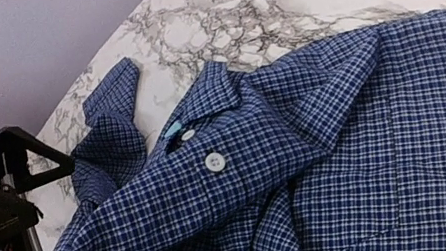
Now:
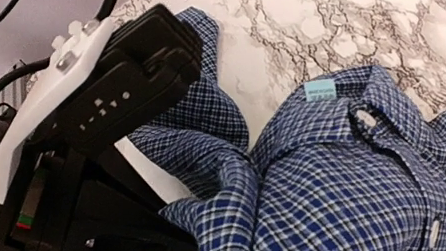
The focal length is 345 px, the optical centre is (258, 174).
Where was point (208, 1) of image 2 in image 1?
[129, 54]
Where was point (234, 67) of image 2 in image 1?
[151, 89]
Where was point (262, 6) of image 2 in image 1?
[164, 41]
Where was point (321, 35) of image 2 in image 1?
[205, 41]
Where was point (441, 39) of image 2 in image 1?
[292, 0]
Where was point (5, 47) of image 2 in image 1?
out of view
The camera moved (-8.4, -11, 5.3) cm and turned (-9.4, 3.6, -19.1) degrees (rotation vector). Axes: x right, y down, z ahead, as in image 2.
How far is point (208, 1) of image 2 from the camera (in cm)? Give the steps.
Match in image 1: (129, 54)
Lens distortion: too large to triangulate
Depth ~ 38.2 cm
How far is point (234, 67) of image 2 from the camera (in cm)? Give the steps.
Match in image 1: (151, 89)
Lens distortion: too large to triangulate
Depth ~ 32.9 cm
